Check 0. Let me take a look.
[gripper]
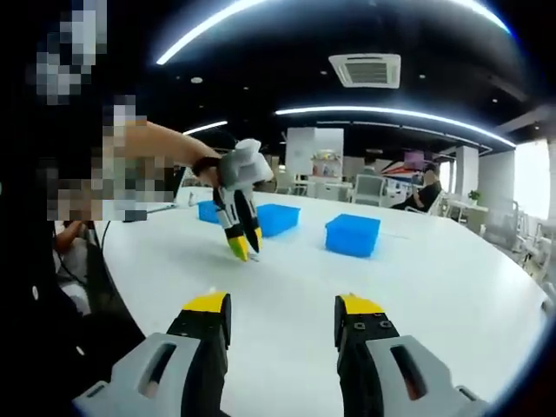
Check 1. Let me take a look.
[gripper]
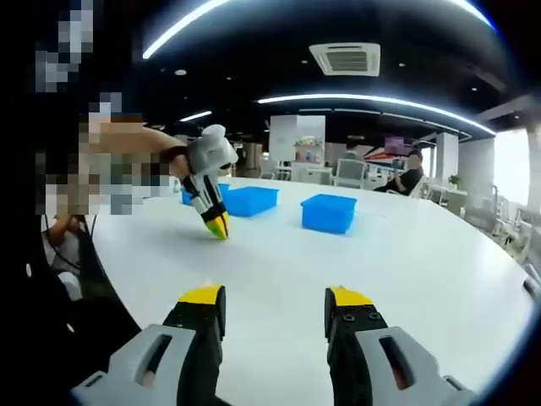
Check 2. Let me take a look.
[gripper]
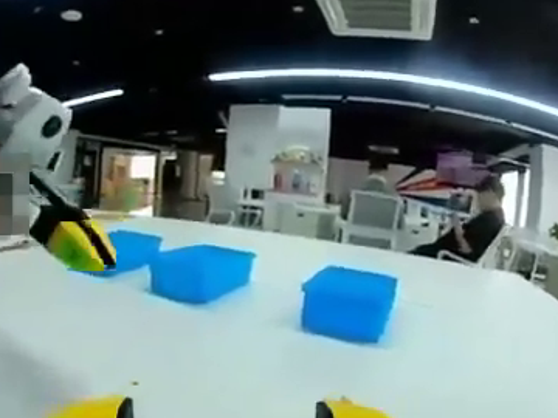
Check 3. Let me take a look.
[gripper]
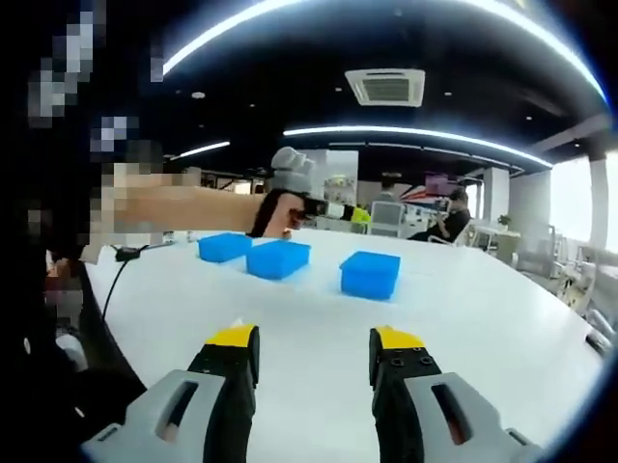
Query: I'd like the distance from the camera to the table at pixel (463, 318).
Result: 0.28 metres
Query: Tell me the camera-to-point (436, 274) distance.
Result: 0.52 metres
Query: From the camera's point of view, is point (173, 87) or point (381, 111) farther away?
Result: point (381, 111)
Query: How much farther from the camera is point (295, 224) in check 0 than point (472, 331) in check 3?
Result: 0.35 metres
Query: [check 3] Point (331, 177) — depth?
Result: 4.41 metres
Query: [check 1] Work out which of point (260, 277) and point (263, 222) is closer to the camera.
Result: point (260, 277)
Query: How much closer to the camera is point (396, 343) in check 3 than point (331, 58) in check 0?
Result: 1.59 metres
